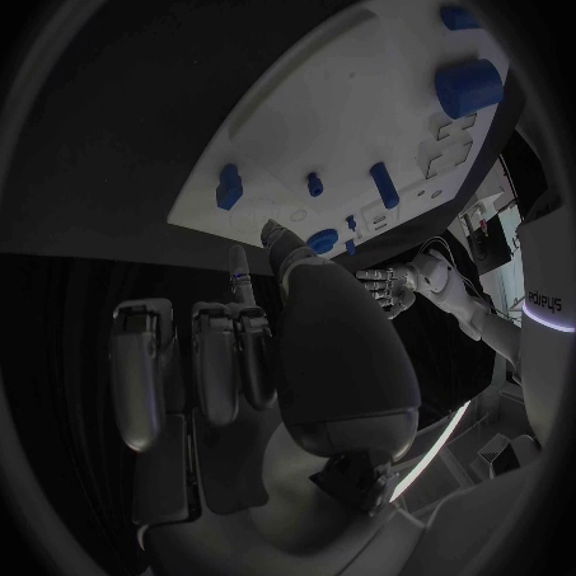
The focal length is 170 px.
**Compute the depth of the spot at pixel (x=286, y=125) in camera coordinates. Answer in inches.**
3.7 inches

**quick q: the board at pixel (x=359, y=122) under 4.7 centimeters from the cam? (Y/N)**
N

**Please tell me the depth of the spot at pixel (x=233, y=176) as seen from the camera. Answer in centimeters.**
12.1 centimeters

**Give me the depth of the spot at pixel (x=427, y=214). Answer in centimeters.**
33.2 centimeters

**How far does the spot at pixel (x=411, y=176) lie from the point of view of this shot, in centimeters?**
18.8 centimeters

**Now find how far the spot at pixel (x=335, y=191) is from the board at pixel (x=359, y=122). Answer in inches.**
3.0 inches

